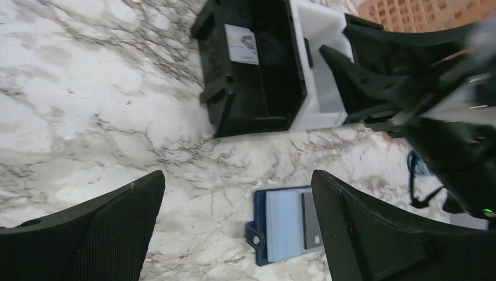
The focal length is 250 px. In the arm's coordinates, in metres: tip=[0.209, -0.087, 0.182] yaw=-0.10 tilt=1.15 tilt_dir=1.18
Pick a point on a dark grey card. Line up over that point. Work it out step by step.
Dark grey card: at (312, 235)
Where the gripper would land: (162, 183)
Gap right in the image ≈ 0.230 m
Gap up in the image ≈ -0.078 m
Image right, in the arm's axes = (cos(yaw), sin(yaw)) = (cos(-0.10), sin(-0.10)) = (0.995, -0.100)
Image up, in the arm's axes = (-sin(yaw), cos(yaw)) = (0.100, 0.995)
Move = gap right × image right + gap up × image up = 0.230 × (0.995, -0.100) + (-0.078) × (0.100, 0.995) = (0.221, -0.101) m
Goal = tip + move = (0.209, -0.087) + (0.221, -0.101) = (0.430, -0.188) m
Distance to move = √(0.221² + (-0.101)²) = 0.243 m
Lined up before the move (within 0.02 m)? 0.243 ≥ 0.02, so no
